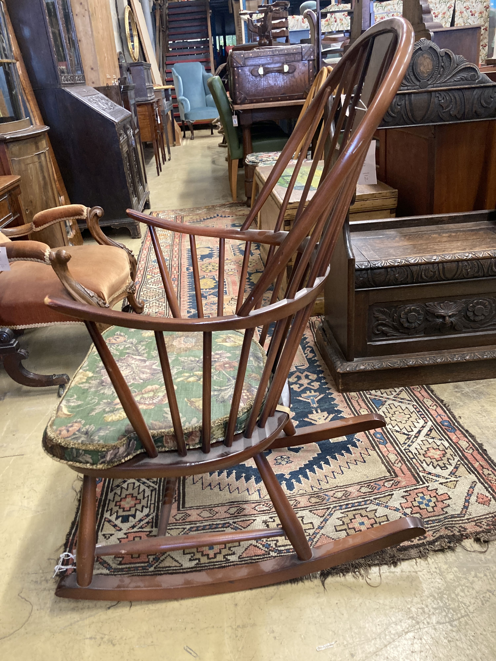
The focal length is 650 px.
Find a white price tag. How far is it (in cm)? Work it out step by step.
Position in the image: (369, 167)
Opposite edges: (365, 184), (374, 140)
Size in pixels = √((374 − 365)² + (184 − 140)²) = 45 px
Real size ≈ 15.0 cm
Depth = focal length × real size / size in pixels = 650 × 15.0 / 45 = 216.7 cm
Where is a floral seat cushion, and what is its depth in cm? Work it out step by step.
Position in the image: (141, 369)
Opposite edges: (44, 438), (264, 353)
Size in pixels = √((264 − 44)² + (438 − 353)²) = 236 px
Real size ≈ 42.2 cm
Depth = focal length × real size / size in pixels = 650 × 42.2 / 236 = 116.2 cm
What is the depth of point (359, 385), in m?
1.789
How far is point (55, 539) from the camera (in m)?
1.403
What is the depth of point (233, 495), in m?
1.472
